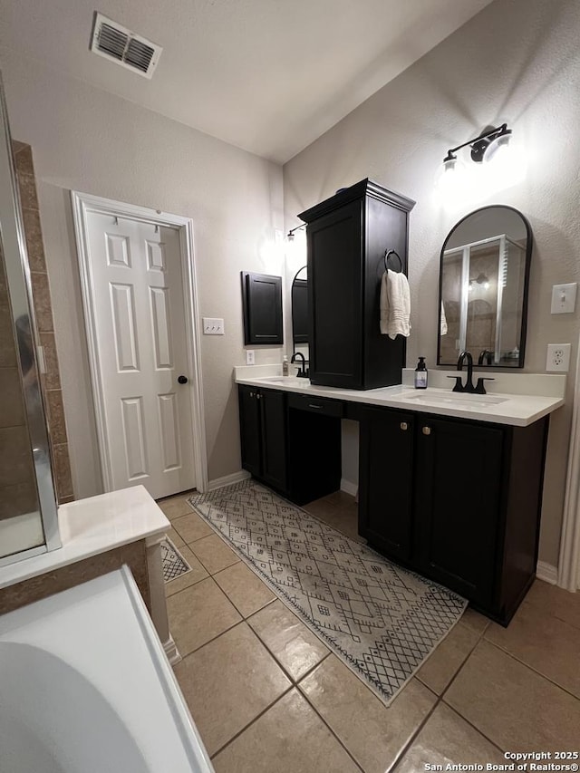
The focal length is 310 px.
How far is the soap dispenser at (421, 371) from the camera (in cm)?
187.4
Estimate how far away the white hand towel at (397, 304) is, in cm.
176.4
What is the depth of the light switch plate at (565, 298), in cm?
140.6
